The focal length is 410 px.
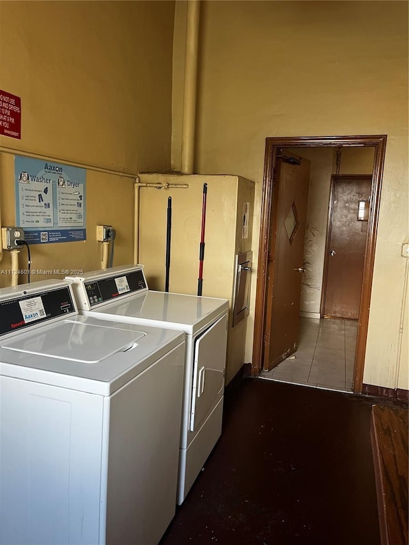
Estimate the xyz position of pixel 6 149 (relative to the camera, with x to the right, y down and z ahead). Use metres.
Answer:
(-0.89, -0.55, 1.85)

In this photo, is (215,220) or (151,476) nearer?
(151,476)

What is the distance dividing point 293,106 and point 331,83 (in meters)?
0.33

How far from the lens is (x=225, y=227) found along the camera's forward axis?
2.97m

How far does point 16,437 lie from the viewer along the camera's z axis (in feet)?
4.43

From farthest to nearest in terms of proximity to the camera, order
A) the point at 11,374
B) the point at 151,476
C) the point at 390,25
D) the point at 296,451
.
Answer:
the point at 390,25
the point at 296,451
the point at 151,476
the point at 11,374

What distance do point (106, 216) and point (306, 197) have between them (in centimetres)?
227

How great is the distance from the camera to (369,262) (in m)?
3.23

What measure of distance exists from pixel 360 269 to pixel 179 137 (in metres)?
3.38

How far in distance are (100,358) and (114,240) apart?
1471mm

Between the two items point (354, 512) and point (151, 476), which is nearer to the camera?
point (151, 476)

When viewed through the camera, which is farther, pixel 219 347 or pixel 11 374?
pixel 219 347

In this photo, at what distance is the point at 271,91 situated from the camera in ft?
10.9

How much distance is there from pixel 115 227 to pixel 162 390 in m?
1.49

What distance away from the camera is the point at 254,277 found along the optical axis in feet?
11.6

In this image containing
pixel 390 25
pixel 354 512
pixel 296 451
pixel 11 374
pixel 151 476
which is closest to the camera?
pixel 11 374

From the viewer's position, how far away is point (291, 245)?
155 inches

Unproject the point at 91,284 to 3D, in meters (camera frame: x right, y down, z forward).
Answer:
(-0.58, 0.06, 2.11)

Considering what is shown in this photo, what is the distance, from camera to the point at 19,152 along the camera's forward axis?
6.31 ft

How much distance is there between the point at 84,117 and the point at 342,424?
2625 millimetres

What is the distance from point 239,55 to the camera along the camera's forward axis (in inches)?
133

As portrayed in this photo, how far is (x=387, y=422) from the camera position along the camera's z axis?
1.22 m

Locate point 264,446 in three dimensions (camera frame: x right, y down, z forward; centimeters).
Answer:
(38, 109, 259)
